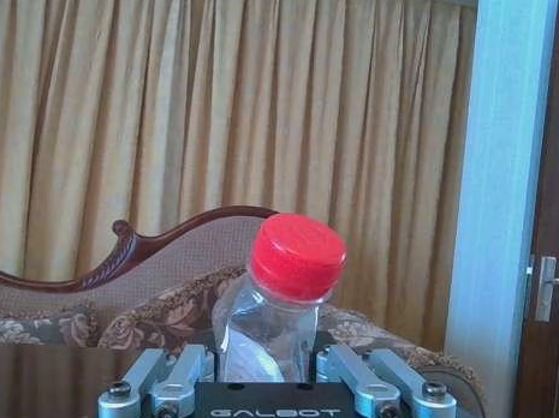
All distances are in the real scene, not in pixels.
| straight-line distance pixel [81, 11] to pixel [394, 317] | 2.3 meters |
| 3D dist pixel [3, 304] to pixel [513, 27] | 2.3 meters |
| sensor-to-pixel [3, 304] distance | 1.6 meters |
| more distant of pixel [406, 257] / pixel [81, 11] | Pixel [406, 257] |
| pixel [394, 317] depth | 2.7 meters |
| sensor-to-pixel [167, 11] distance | 2.3 meters |
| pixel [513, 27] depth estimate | 2.1 meters |
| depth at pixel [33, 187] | 2.2 meters |
